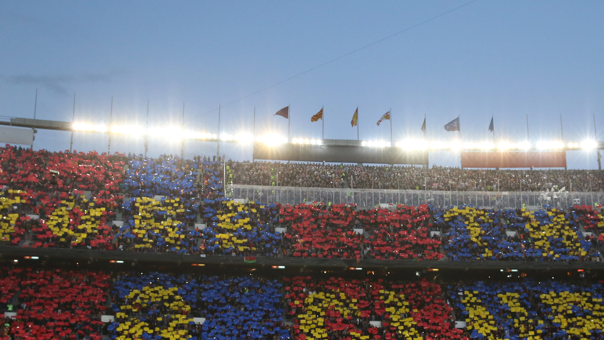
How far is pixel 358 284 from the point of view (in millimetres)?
45744

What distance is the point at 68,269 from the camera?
4406cm

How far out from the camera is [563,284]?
45.4 m

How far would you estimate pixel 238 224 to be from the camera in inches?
1851

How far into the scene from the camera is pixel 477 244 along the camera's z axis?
1811 inches

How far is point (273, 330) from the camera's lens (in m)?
40.8

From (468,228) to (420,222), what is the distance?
12.5 ft

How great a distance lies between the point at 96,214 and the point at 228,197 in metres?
10.5

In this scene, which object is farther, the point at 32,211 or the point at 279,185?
the point at 279,185

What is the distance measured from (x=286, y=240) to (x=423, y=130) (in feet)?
61.9

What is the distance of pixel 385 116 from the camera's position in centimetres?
5616

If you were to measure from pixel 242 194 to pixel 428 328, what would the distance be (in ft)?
63.4

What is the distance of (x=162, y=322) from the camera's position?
40.7 meters

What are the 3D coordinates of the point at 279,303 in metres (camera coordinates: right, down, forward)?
(-1.57, 9.25, 43.69)

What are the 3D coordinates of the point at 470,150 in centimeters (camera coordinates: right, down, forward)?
(1655, -187, 6105)

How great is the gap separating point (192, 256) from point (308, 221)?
404 inches

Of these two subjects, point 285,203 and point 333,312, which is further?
point 285,203

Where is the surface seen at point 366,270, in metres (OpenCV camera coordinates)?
(4.66, 7.19, 44.81)

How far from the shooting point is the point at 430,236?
47.9 metres

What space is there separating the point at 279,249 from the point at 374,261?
716 centimetres

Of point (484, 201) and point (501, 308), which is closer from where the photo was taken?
point (501, 308)
